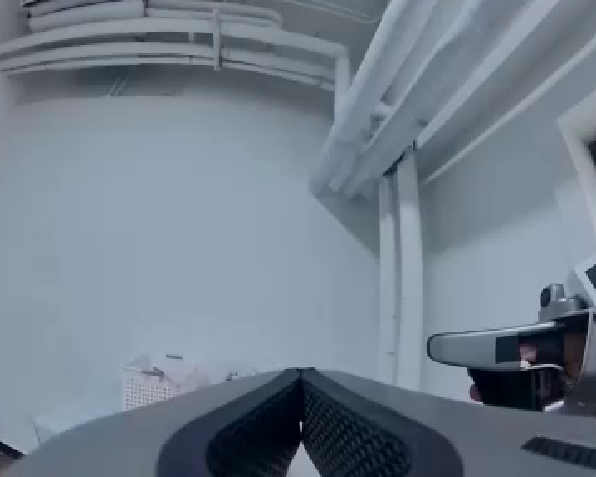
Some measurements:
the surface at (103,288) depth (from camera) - 115.1 cm
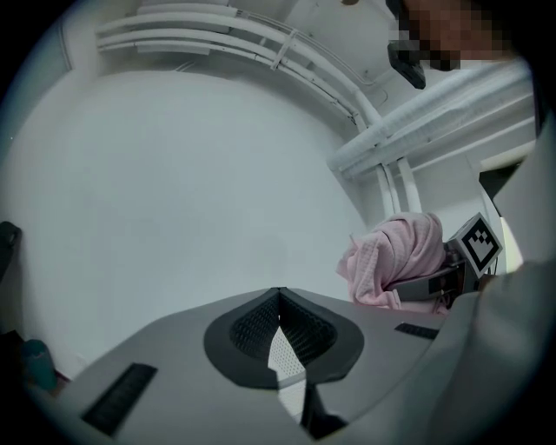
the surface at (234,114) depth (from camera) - 73.2 cm
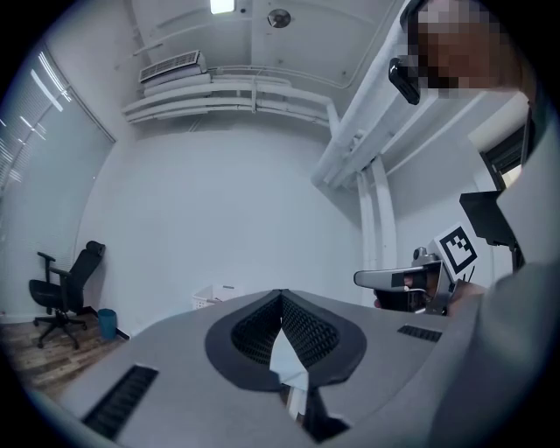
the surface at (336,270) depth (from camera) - 107.9 cm
